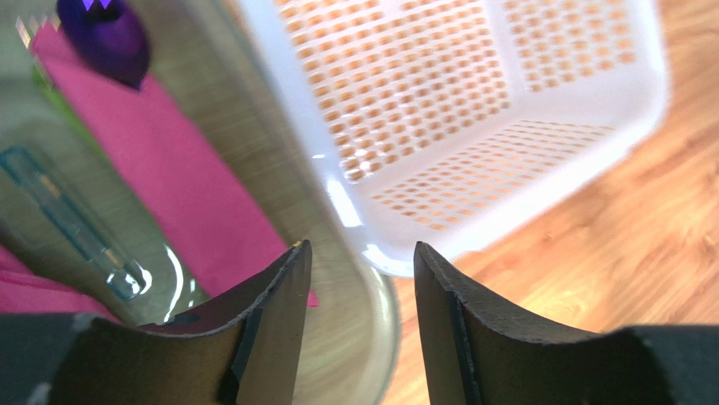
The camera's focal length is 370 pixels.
How far are the fingers' ends from the purple spoon?
a. 9.8 centimeters b. 5.2 centimeters c. 34.7 centimeters d. 18.4 centimeters
d
